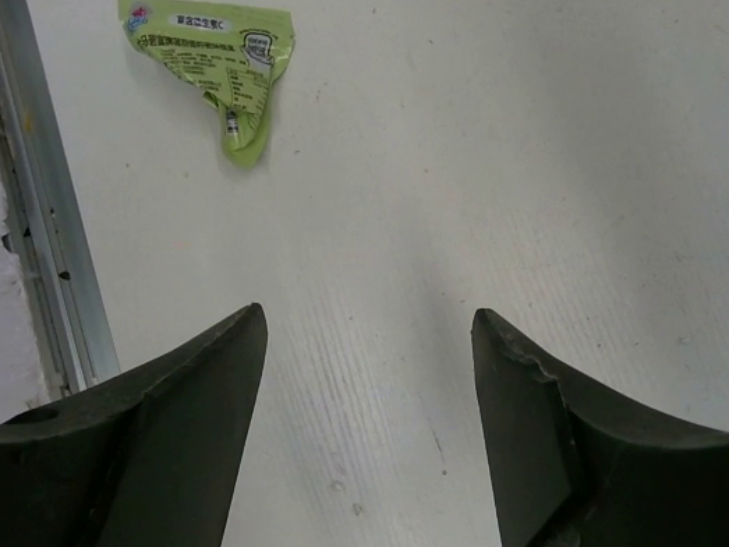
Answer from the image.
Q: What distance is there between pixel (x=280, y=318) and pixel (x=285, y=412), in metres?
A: 0.049 m
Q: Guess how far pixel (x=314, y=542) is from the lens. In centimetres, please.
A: 28.2 cm
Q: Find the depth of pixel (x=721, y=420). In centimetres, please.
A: 24.9 cm
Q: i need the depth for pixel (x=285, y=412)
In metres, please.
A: 0.291 m
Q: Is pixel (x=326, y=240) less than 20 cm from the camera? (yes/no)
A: No
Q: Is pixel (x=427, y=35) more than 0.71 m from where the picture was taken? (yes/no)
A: No
